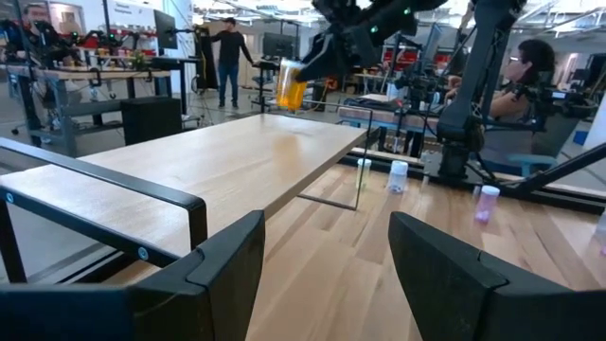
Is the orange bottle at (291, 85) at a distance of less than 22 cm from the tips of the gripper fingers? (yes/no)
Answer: No.
